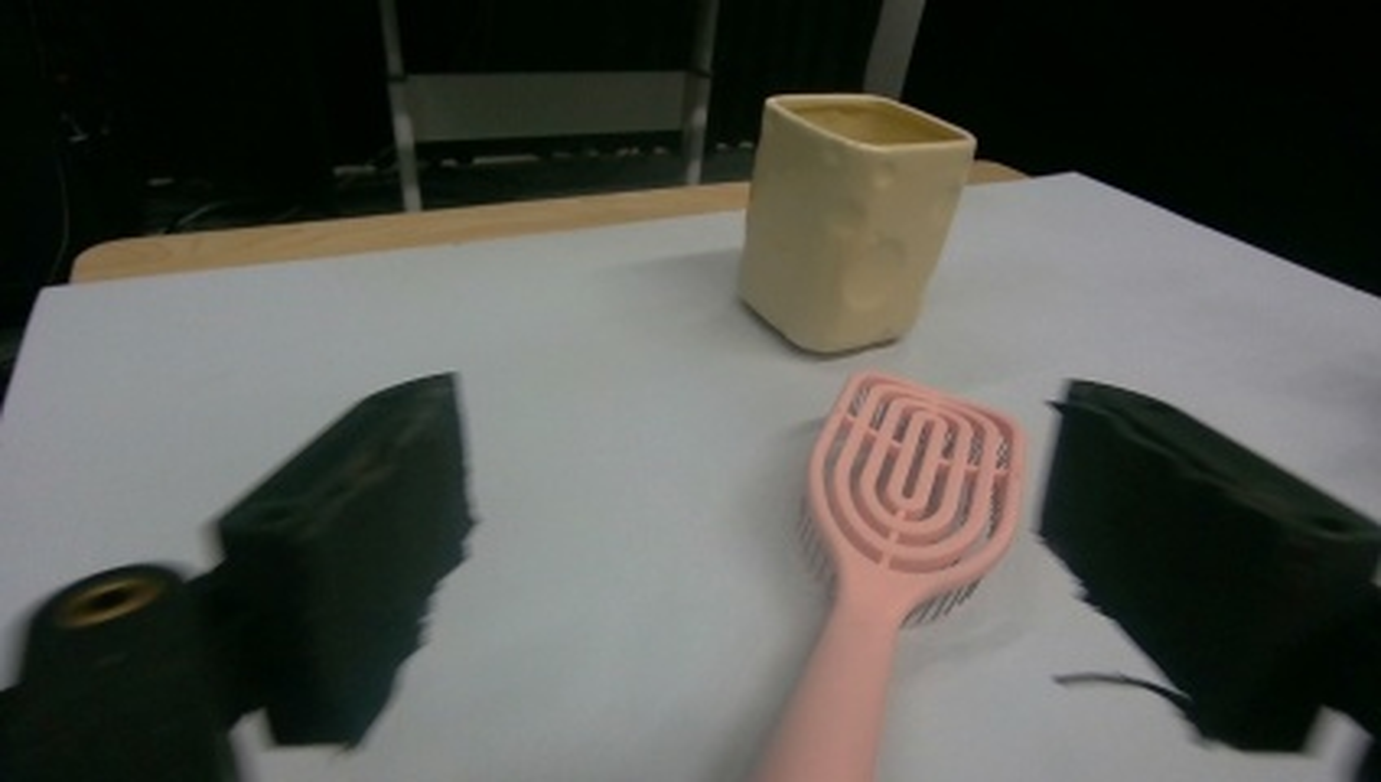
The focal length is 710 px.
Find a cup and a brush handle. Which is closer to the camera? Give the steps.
Cup: pixel (861, 167), depth ~ 30.3 cm
Brush handle: pixel (822, 751), depth ~ 16.9 cm
Compare the depths: 16.9 < 30.3
Closer: brush handle
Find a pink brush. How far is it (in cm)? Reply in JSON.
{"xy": [913, 503], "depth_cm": 24.2}
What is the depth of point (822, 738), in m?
0.173
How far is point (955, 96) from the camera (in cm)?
134.5
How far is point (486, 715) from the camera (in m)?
0.199
